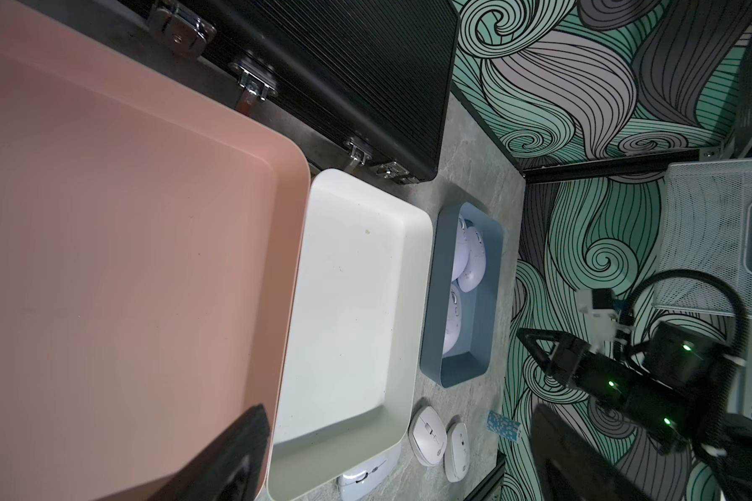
The forward offset of the black case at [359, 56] from the gripper's fingertips along the approach axis is 22.1 cm.
The white mice at [426, 430] appears at a camera distance of 43.0 cm.
In the photo, the white mice at [426, 430] is found to the right of the gripper.
Relative to the jaws, the side-to-side position of the black case is 3.2 cm to the left.
In the gripper's frame, the white mice at [426, 430] sits relative to its pointing line, up or down, at 32.9 cm down.
